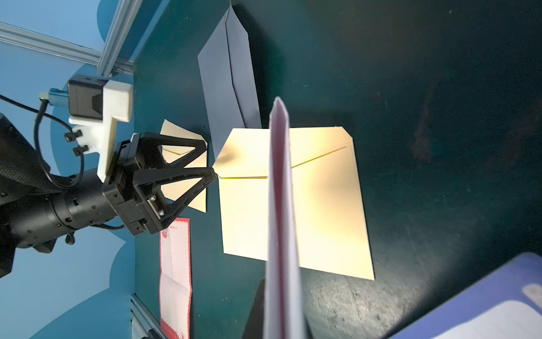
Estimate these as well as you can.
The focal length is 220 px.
I need to know if the surface at (512, 288) is closer than 22 centimetres to the camera. Answer in JSON. -> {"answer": true}
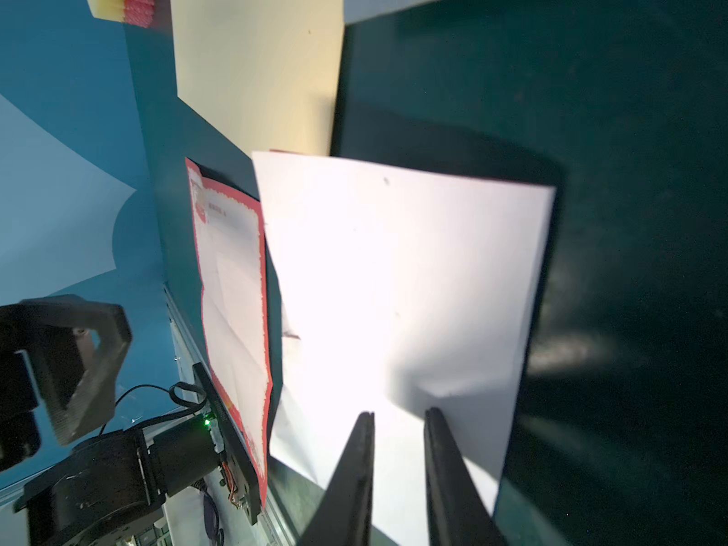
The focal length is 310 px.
I need to know if the surface at (194, 179) is closer than 19 centimetres to the camera. Answer in JSON. -> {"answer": false}
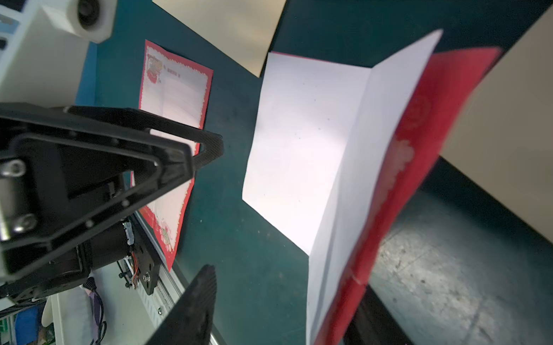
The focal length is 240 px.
I need to know if the surface at (8, 6) is closer than 20 centimetres to the camera. Answer in JSON. -> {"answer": true}
